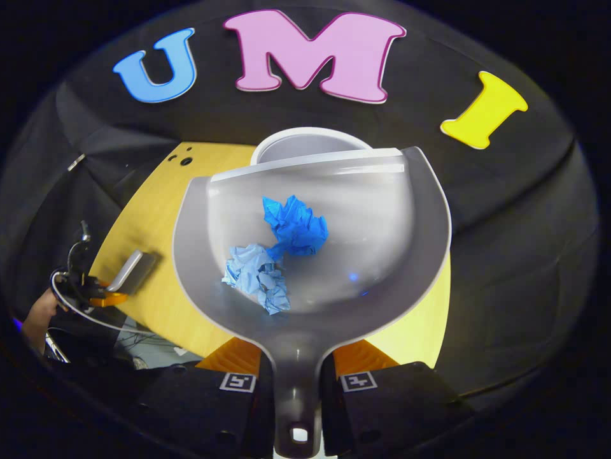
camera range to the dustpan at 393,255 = 13.6 cm
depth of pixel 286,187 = 16.2 cm
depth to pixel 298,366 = 8.5 cm
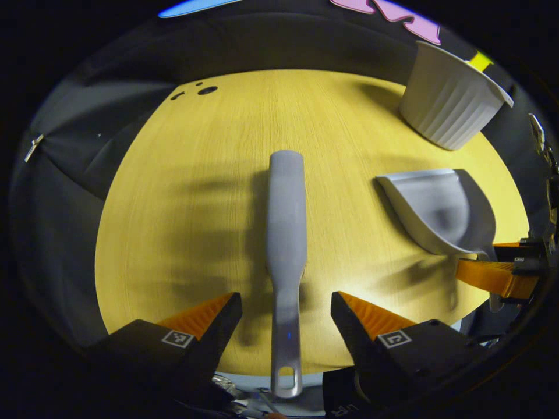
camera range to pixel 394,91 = 30.1 cm
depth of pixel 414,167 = 21.3 cm
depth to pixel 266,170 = 21.2 cm
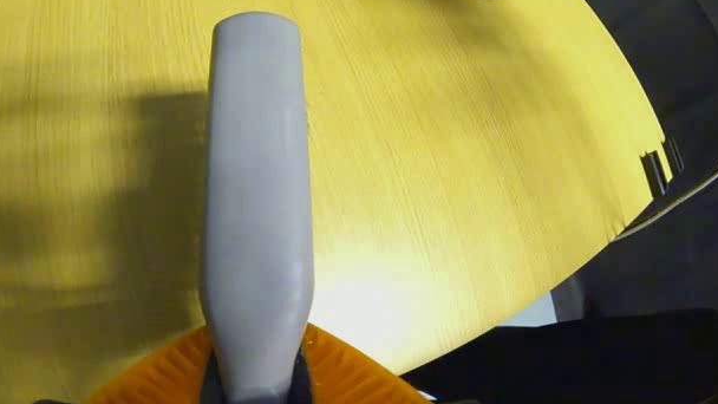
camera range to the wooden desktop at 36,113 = 13.3 cm
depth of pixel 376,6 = 24.3 cm
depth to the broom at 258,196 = 9.9 cm
